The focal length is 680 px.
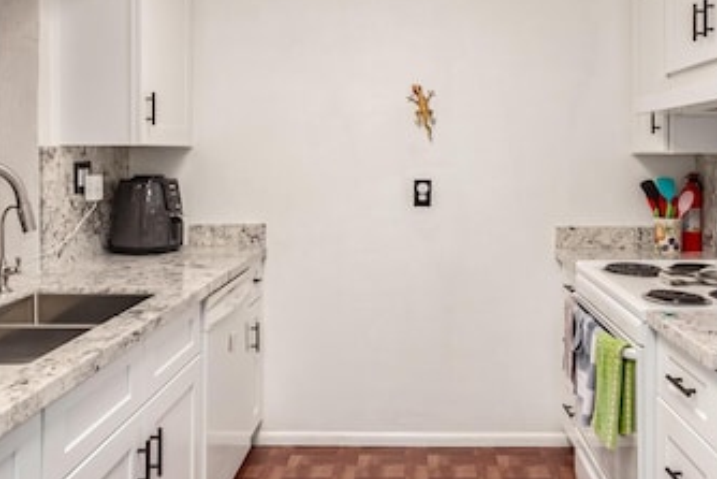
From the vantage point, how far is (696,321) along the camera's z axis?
5.50ft

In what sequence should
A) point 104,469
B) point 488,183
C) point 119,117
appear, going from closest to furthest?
point 104,469, point 119,117, point 488,183

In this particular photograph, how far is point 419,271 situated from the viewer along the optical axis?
10.1ft

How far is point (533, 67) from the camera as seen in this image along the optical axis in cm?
293

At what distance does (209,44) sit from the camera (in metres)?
3.05

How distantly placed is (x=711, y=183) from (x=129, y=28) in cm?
244

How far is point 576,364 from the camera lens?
8.01 feet

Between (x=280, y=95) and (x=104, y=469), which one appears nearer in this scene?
(x=104, y=469)

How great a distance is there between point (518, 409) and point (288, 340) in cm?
108

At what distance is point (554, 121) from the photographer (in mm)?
2948

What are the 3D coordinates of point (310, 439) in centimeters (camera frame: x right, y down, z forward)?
(-21, 89, 318)

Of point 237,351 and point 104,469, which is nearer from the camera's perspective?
point 104,469

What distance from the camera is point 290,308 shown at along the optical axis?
3.15 meters

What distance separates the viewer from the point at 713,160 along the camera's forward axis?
2.77m

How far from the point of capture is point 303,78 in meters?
3.03

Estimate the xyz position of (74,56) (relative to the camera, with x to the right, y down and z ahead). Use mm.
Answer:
(-1061, -691, 2563)

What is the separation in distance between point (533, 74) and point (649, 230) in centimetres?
87

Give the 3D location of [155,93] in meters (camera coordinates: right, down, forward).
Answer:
(-0.79, -0.58, 2.68)

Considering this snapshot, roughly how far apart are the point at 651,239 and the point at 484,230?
29.3 inches

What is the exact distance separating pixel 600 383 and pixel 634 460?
23cm

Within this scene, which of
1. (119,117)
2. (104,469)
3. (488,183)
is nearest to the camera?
(104,469)

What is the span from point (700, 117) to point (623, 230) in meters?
0.63
